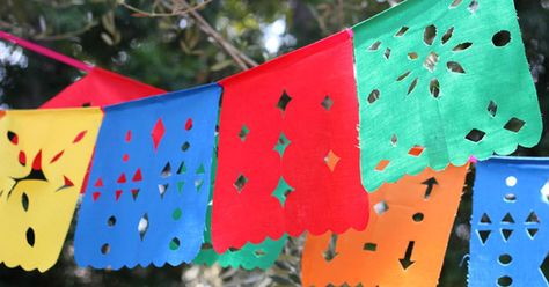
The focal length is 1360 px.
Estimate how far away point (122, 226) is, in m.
1.632
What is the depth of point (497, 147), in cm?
131.4
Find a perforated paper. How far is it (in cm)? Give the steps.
Pixel: (288, 149)
Endpoints: (258, 242), (326, 38)
Span in pixels = √((326 − 258)² + (242 − 38)²) = 215 px
Real span ≈ 23.7 cm
Distance = focal length × real span / span in pixels = 1360 × 23.7 / 215 = 149.9 cm
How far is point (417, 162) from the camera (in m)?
1.350
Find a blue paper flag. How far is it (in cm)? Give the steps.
Pixel: (148, 182)
Endpoints: (114, 267), (190, 89)
Span in pixels = √((190 − 114)² + (267 − 89)²) = 194 px
Real span ≈ 23.3 cm
Distance = focal length × real span / span in pixels = 1360 × 23.3 / 194 = 163.3 cm
